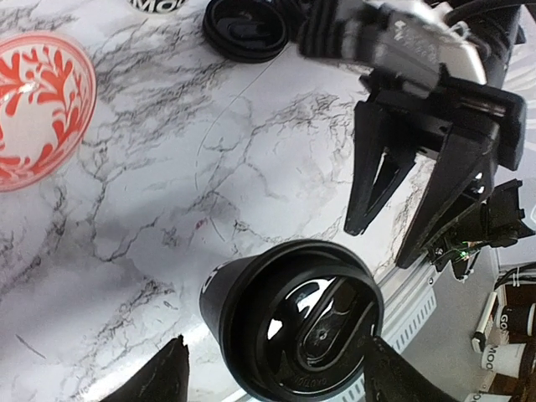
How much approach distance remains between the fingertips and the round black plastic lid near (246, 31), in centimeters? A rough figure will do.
24 cm.
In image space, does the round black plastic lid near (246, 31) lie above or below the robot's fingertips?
Above.
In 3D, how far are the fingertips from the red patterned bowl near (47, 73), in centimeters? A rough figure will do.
24 cm.
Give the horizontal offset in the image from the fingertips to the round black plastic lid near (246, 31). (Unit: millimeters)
Left: 29 mm.
